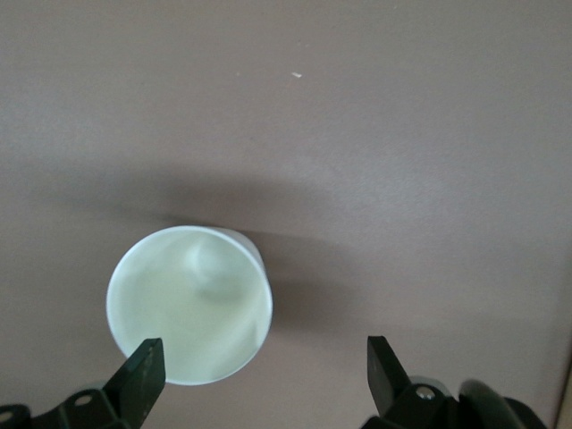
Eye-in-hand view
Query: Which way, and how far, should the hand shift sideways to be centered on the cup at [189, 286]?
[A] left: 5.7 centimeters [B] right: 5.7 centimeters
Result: [A] left: 5.7 centimeters
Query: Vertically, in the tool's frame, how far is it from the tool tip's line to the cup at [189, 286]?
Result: up: 0.1 centimeters
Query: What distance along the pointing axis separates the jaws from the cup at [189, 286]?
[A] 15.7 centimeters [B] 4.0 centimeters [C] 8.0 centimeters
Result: [C] 8.0 centimeters
